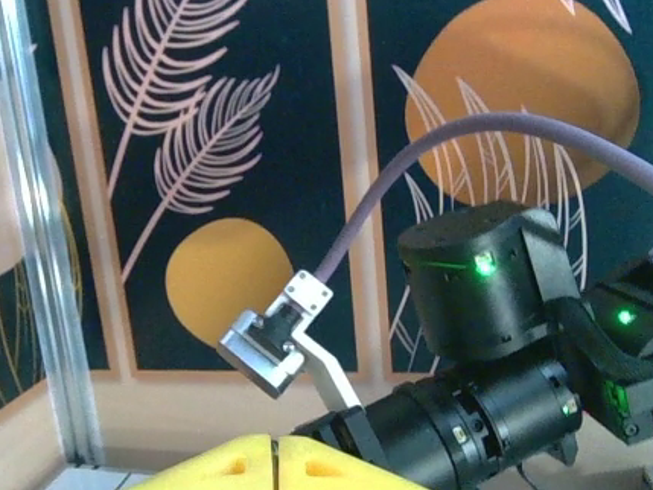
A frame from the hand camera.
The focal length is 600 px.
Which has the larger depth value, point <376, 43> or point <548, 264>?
point <376, 43>
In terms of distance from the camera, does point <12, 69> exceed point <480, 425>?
Yes
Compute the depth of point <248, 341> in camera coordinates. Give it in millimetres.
289
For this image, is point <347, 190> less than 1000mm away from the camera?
Yes
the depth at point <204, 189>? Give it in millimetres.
746
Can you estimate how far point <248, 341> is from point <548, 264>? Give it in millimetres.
144
